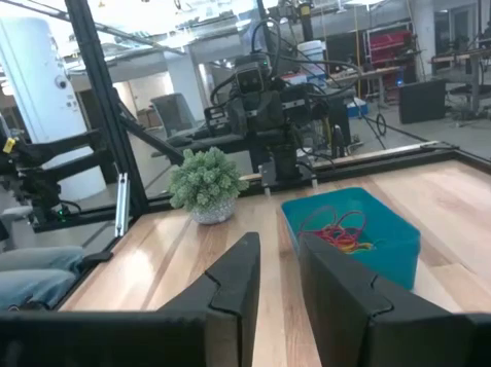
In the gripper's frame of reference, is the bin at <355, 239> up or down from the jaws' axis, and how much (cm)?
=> 18.1 cm down
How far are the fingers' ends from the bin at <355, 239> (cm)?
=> About 39.8 cm
